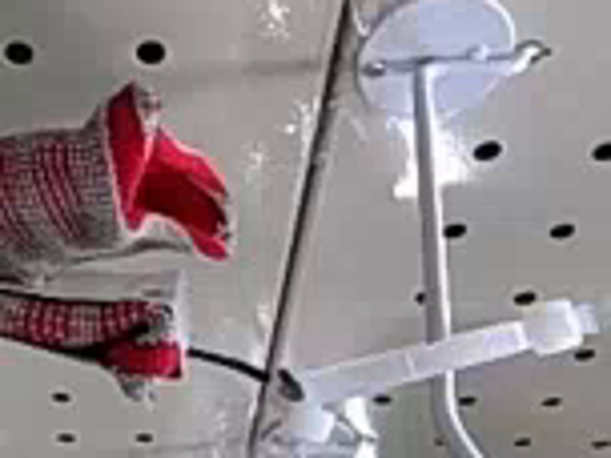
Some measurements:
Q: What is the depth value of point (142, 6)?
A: Around 183 mm
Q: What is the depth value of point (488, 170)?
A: Around 235 mm
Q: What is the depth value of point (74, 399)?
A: Around 292 mm
